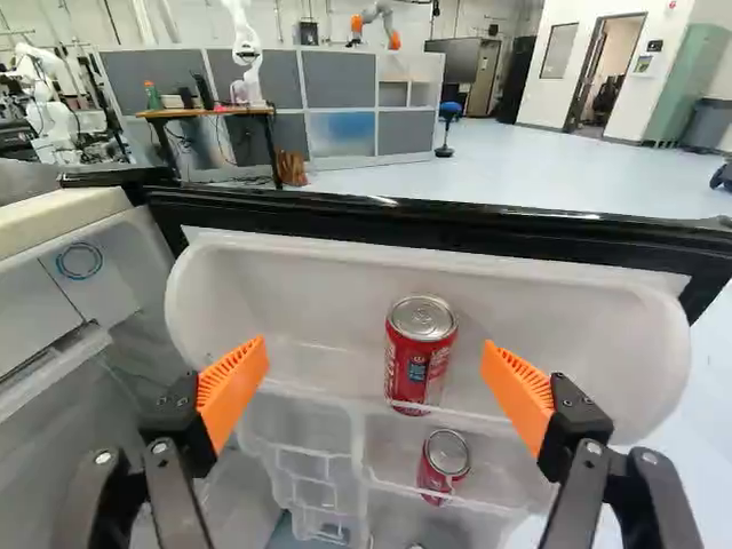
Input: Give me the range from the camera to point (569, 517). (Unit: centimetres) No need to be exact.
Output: Roughly 8 cm.
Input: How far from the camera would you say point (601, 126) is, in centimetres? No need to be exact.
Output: Roughly 611 cm.
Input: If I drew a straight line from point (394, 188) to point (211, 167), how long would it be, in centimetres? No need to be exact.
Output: Roughly 203 cm.
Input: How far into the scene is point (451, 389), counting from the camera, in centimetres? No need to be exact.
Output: Roughly 26 cm.
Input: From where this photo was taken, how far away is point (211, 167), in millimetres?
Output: Roughly 2988 mm.
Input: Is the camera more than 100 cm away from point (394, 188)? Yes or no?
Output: Yes.
